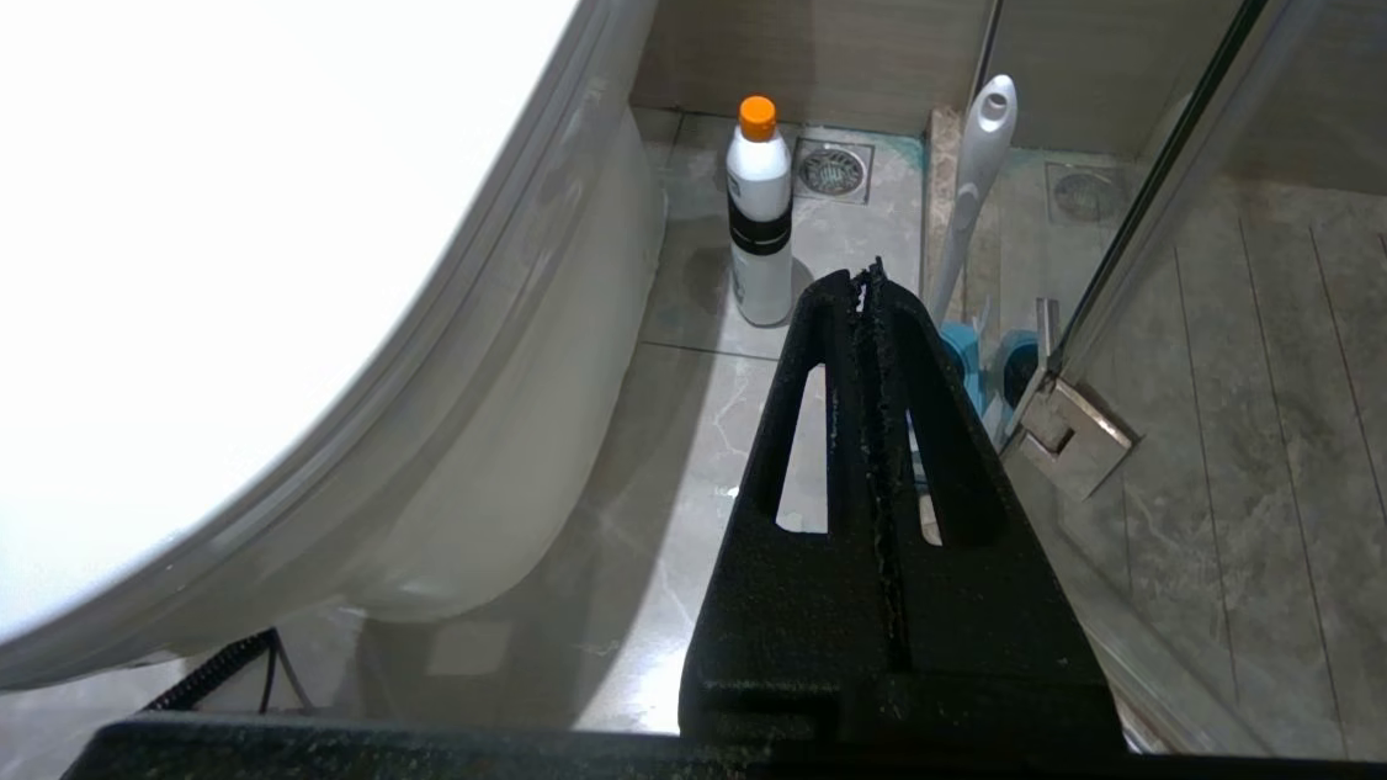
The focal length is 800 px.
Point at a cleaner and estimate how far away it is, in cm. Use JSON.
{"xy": [760, 215], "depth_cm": 74.8}
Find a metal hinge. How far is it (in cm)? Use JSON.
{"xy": [1078, 436], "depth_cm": 47.5}
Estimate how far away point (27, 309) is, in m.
0.364
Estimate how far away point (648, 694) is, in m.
0.700
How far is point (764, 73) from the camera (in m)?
1.009
